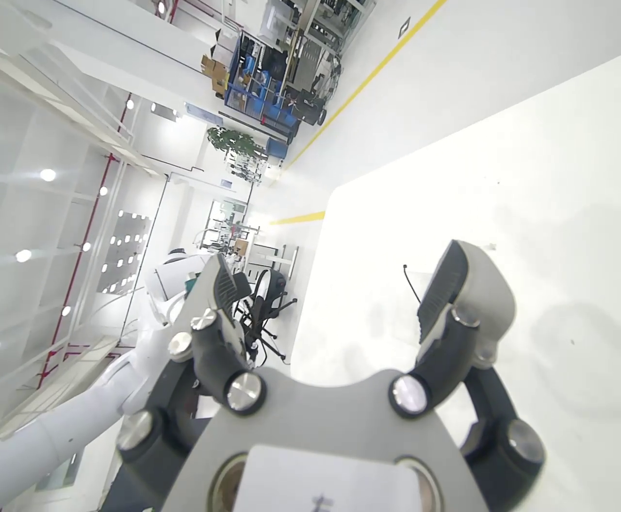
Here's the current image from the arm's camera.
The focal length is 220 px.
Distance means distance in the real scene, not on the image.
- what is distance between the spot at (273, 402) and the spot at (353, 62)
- Approximately 376.9 cm
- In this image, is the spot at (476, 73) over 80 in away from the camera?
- No
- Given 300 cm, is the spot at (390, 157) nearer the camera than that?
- Yes
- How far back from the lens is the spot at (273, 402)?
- Approximately 5.9 cm
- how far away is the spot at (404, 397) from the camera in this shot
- Approximately 5.7 cm
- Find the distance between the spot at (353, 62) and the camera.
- Approximately 291.2 cm
